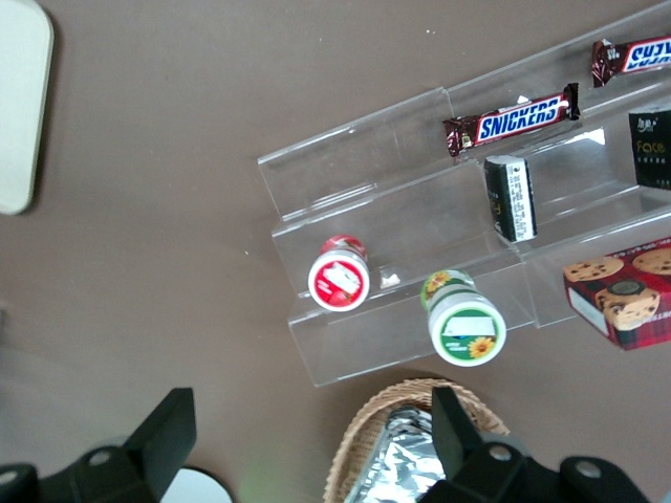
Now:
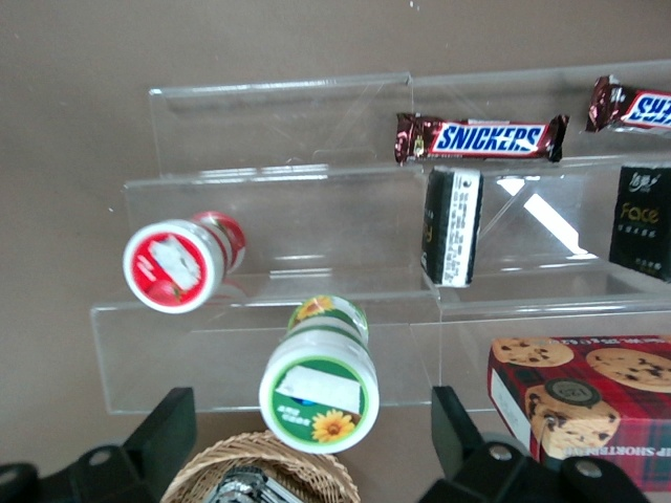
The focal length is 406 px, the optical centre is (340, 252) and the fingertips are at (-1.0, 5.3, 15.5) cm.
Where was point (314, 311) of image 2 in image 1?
[439, 284]
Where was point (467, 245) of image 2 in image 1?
[527, 210]
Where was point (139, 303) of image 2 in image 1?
[317, 310]
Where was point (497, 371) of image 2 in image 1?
[573, 288]
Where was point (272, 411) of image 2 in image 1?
[443, 347]
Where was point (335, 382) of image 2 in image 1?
[476, 320]
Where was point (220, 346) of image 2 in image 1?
[377, 324]
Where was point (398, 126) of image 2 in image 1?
[446, 130]
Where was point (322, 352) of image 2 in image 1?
[463, 306]
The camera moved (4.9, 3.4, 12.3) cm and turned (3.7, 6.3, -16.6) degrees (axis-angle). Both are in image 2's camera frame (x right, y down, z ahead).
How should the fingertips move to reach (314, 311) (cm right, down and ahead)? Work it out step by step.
Match in image 1: (439, 284)
Lens distortion: small
Corrected for the turn = (439, 284) rotated by (-3.7, -6.3, 16.6) degrees = (377, 330)
Disparity in x = 377 - 314 = 63 px
Pixels from centre = 377 - 340 = 37 px
Depth = (focal length * move right - pixels from centre * move ahead) / disparity = (406 * 4.9 - 37 * 12.3) / 63 = (1989.4 - 455.1) / 63 = 1534.3 / 63 = 24.4 cm
Right of the camera = (x - centre x) * depth / focal length = (314 - 340) * 24.4 / 406 = -1.6 cm
Down from the camera = (y - centre y) * depth / focal length = (311 - 252) * 24.4 / 406 = 3.5 cm
Offset = (right, down, depth) - fingertips = (-1.6, 3.5, 24.4) - (-1.0, 5.3, 15.5) = (-0.6, -1.8, 8.9) cm
Would the fingertips close on that exact spot? no
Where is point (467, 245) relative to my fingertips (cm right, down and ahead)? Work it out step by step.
Match in image 1: (527, 210)
Lens distortion: small
Corrected for the turn = (527, 210) rotated by (-3.7, -6.3, 16.6) degrees = (476, 284)
Disparity in y = 284 - 245 = 39 px
Pixels from centre = 284 - 252 = 32 px
Depth = (focal length * move down - pixels from centre * move ahead) / disparity = (406 * 3.4 - 32 * 12.3) / 39 = (1380.4 - 393.6) / 39 = 986.8 / 39 = 25.3 cm
Right of the camera = (x - centre x) * depth / focal length = (467 - 340) * 25.3 / 406 = 7.9 cm
Down from the camera = (y - centre y) * depth / focal length = (245 - 252) * 25.3 / 406 = -0.4 cm
Offset = (right, down, depth) - fingertips = (7.9, -0.4, 25.3) - (-1.0, 5.3, 15.5) = (8.9, -5.7, 9.8) cm
Would the fingertips close on that exact spot? no
